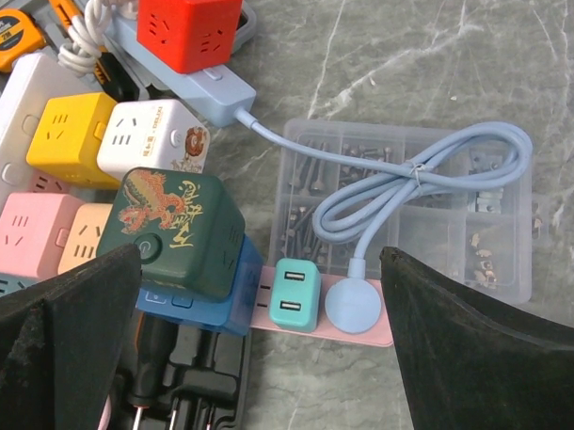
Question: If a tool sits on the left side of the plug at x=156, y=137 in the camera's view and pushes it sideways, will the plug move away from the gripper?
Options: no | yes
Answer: no

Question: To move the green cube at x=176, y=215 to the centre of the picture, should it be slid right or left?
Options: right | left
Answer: right

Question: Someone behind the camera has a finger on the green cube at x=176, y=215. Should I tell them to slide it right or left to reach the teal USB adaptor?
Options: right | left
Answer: right

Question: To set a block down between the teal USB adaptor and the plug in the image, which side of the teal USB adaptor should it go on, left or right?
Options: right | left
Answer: left

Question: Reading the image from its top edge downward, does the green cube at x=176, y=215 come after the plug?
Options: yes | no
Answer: yes

